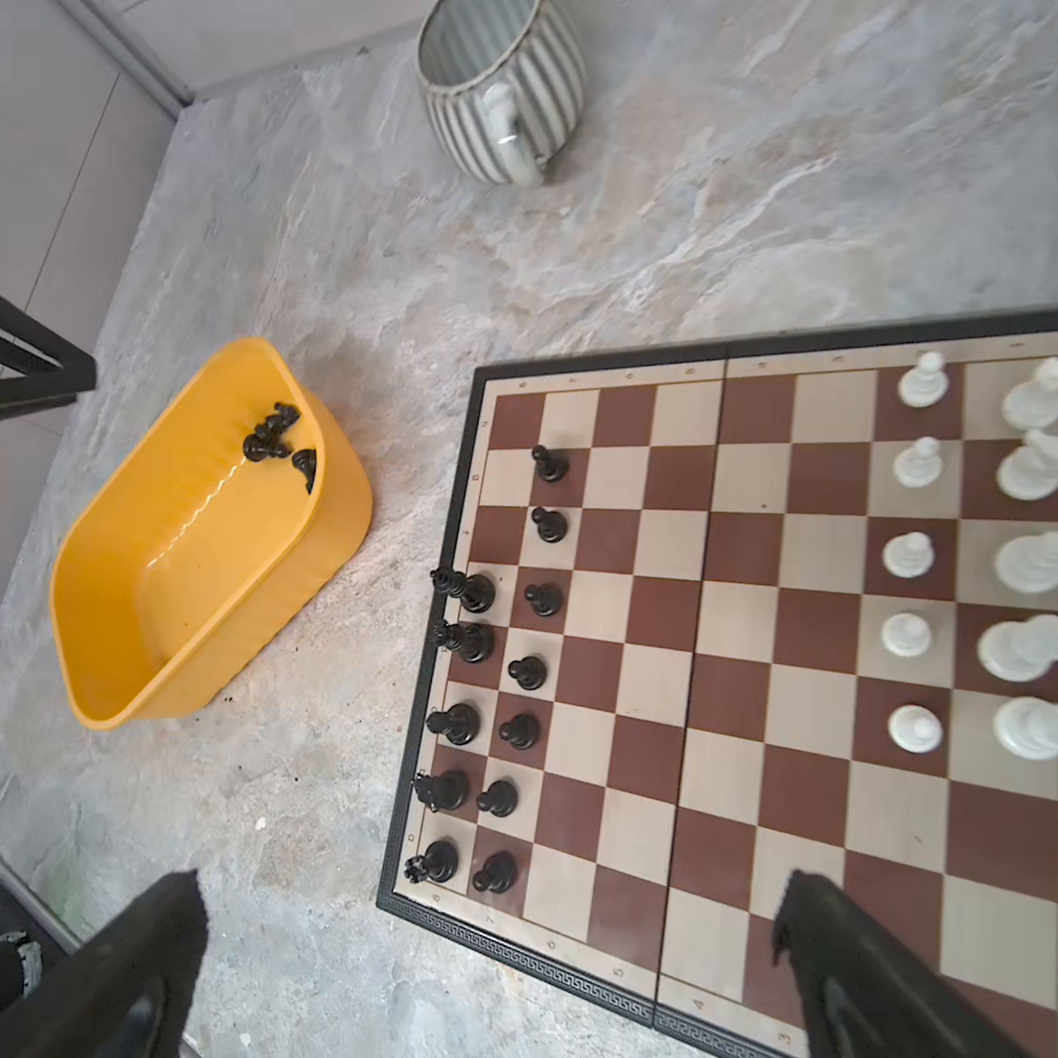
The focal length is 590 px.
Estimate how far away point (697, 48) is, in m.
0.360
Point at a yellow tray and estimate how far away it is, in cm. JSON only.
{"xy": [204, 545], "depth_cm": 46.3}
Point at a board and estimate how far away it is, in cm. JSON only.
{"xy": [715, 769], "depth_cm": 25.4}
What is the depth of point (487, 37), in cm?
36.8
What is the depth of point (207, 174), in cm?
59.5
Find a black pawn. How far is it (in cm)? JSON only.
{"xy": [497, 875], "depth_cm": 27.9}
